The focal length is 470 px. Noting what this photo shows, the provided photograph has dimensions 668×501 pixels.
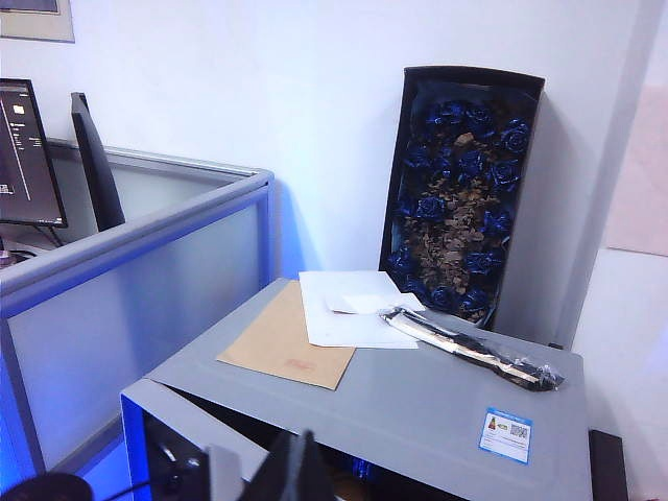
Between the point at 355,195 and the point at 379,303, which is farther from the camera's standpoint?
the point at 355,195

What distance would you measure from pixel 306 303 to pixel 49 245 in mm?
1023

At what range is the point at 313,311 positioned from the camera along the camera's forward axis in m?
0.656

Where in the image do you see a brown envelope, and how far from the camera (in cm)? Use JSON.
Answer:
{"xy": [287, 350], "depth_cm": 56.9}

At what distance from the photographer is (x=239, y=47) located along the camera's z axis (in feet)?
3.140

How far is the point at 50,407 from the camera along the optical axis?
0.592 meters

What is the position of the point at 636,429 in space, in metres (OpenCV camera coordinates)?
(0.448, 0.273, 0.719)

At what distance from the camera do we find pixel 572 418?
0.494m

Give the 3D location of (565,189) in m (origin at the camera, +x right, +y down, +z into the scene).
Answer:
(0.388, -0.102, 0.822)

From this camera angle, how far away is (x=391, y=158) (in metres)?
0.915

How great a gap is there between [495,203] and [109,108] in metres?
0.917

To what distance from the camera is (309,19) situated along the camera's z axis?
88.7 centimetres

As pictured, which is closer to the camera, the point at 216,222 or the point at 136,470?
the point at 136,470

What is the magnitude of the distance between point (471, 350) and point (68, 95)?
44.63 inches

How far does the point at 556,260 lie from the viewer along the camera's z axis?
34.02 inches

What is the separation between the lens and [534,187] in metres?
0.838

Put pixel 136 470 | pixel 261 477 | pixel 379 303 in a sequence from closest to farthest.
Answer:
pixel 261 477
pixel 136 470
pixel 379 303

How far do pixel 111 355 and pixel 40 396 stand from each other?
108 mm
